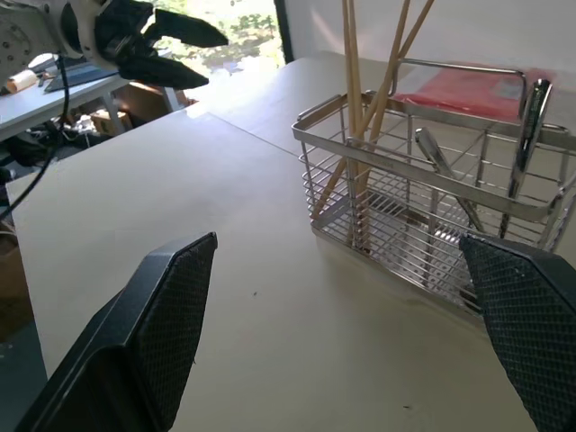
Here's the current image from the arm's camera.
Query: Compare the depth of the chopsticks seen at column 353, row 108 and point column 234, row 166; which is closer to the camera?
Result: The chopsticks seen at column 353, row 108 is in front.
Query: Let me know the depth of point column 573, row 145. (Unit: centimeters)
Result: I'd estimate 22.3 cm.
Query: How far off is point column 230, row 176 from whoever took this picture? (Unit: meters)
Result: The depth is 0.538 m.
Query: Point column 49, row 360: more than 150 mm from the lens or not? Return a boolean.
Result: true
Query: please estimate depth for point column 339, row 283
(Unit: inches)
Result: 13.5 in or so.
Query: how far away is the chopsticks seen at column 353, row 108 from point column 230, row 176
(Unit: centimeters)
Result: Estimated: 25.3 cm.
